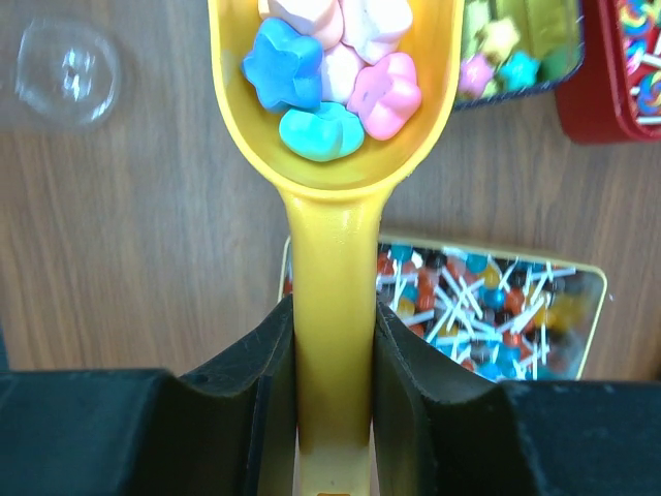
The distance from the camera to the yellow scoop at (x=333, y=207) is 0.095 m.
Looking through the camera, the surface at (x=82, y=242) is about 0.267 m away.
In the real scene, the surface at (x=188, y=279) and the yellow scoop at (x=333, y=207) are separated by 0.208 m, point to point.
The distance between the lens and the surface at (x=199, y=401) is 0.043 m.
